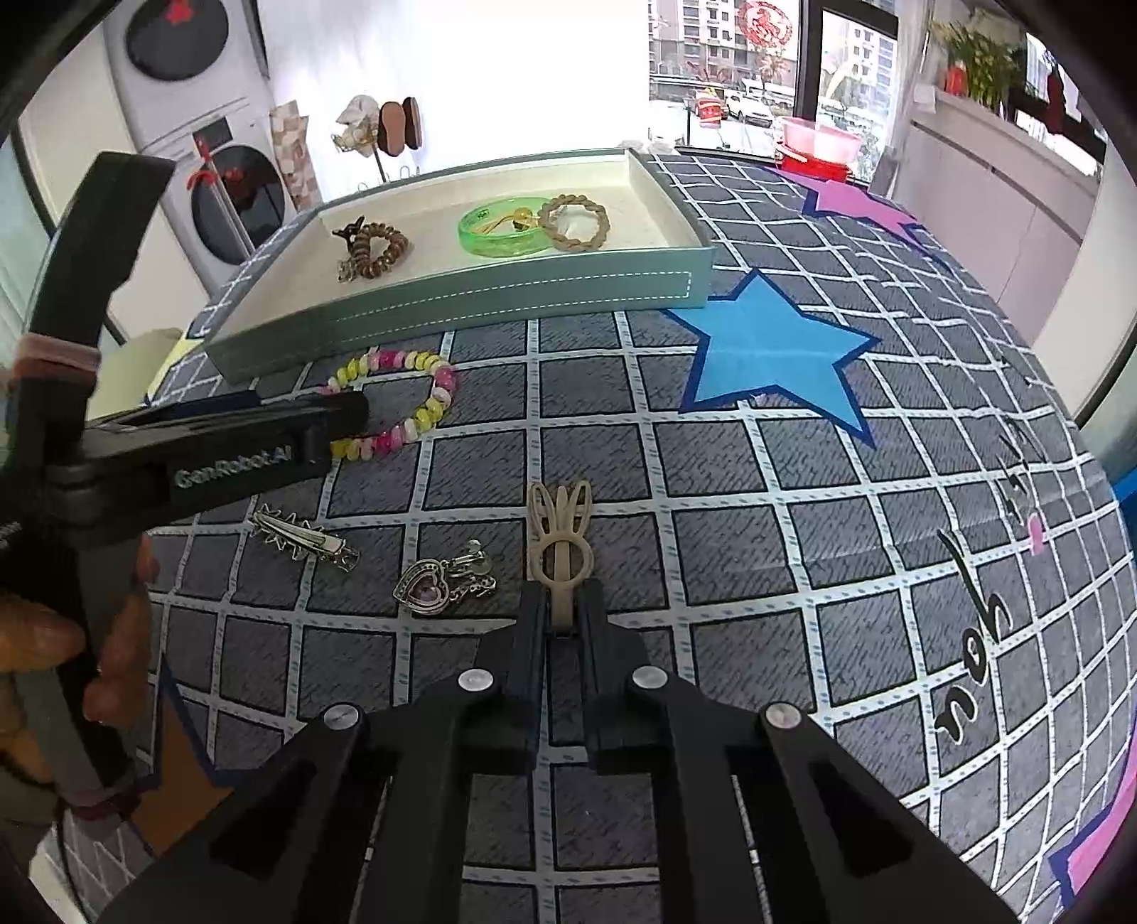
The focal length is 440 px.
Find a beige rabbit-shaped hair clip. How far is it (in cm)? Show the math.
Location: (562, 530)
Opposite edges: (526, 557), (593, 554)
Size in pixels = √((593 - 526)² + (557 - 554)²) = 67 px
Actual size ≈ 2.1 cm
Distance = focal length · actual size / size in pixels = 440 · 2.1 / 67 = 13.8 cm
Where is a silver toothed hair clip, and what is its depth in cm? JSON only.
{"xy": [303, 539], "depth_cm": 14.6}
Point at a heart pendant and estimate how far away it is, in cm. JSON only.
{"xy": [438, 585], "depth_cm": 13.5}
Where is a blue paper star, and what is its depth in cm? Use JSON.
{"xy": [772, 352], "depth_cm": 18.3}
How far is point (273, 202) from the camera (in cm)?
117.0
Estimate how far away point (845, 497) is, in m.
0.139
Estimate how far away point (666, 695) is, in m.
0.069
